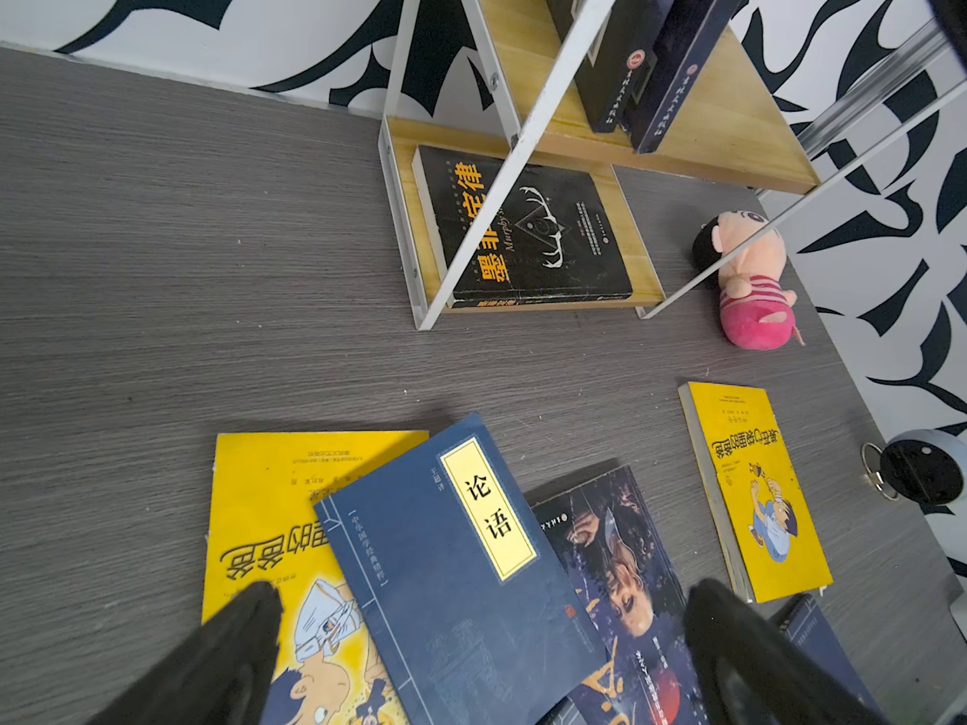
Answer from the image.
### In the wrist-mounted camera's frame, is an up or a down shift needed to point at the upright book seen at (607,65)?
up

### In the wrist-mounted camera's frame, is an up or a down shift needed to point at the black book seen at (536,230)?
up

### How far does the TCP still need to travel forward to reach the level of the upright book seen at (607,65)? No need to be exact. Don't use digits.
nineteen centimetres

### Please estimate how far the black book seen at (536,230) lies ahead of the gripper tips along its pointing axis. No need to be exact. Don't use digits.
thirty-seven centimetres

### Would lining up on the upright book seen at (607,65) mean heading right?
yes

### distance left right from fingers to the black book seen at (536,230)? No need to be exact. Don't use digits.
right six centimetres

